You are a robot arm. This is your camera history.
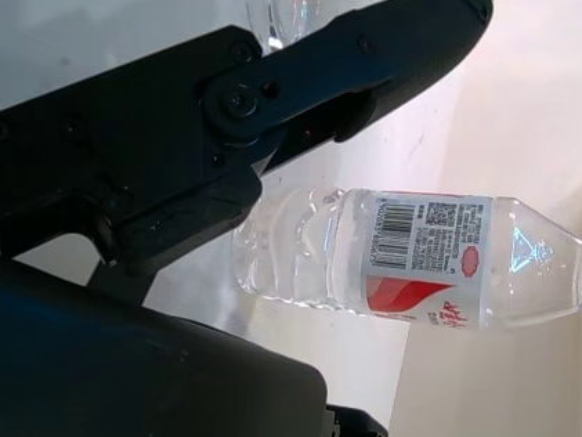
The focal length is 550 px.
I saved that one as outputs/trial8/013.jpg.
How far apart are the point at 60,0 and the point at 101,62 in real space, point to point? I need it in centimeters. 2.0
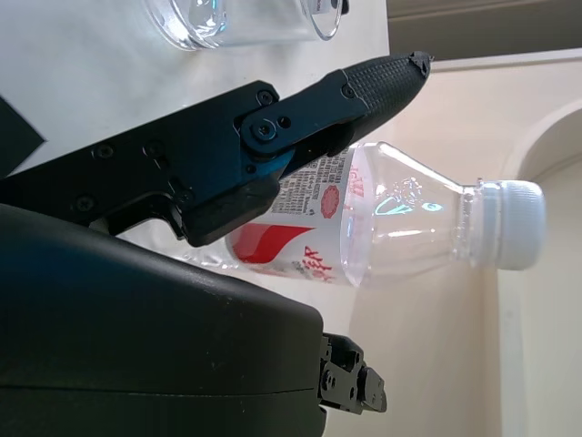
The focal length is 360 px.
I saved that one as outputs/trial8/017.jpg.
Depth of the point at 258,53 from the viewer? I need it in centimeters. 26.6
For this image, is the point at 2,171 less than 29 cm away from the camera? yes
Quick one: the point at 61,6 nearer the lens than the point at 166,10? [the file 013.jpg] yes
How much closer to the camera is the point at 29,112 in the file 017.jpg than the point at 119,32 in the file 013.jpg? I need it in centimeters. 3.9
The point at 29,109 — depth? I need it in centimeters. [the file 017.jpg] 13.1
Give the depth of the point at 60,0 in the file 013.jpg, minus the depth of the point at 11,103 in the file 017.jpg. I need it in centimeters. 2.3
